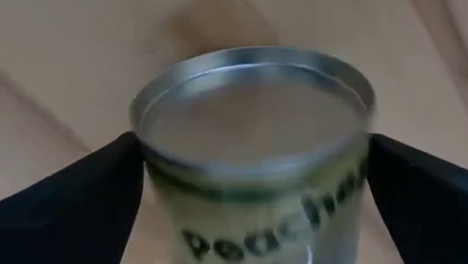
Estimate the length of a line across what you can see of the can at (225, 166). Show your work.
Actual size ≈ 5.8 cm
Edges: (147, 166), (365, 166)
Apparent size = 365 - 147 = 218 px
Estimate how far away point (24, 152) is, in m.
0.158
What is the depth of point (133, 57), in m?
0.134
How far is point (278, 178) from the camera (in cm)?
8.1
